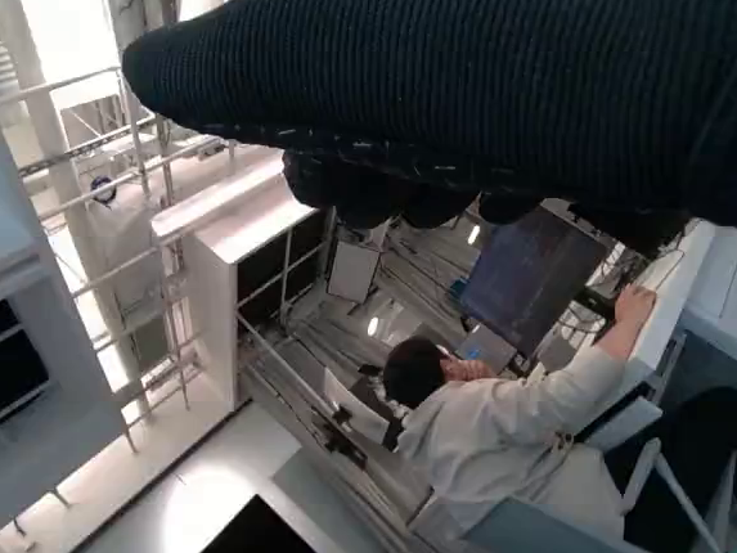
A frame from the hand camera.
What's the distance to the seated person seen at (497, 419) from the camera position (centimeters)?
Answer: It's 110.1 cm away.
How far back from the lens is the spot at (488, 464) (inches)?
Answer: Approximately 44.2 in.
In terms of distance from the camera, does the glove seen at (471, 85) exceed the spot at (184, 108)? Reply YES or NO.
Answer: NO
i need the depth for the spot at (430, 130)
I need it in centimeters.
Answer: Close to 6.5 cm.
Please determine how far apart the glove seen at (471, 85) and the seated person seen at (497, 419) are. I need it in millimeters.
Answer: That's roughly 1122 mm.
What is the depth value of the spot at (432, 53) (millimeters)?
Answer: Maybe 61 mm.
